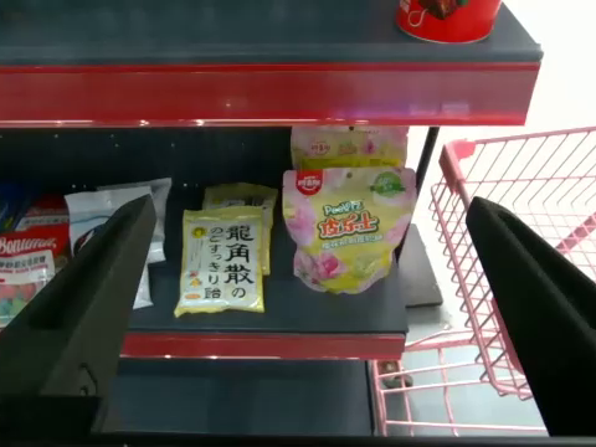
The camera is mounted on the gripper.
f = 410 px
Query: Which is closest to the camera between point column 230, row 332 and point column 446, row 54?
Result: Point column 446, row 54.
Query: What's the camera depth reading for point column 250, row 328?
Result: ~60 cm.
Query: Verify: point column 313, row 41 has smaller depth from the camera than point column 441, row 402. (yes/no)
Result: Yes.
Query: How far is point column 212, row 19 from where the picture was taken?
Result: ~31 cm.
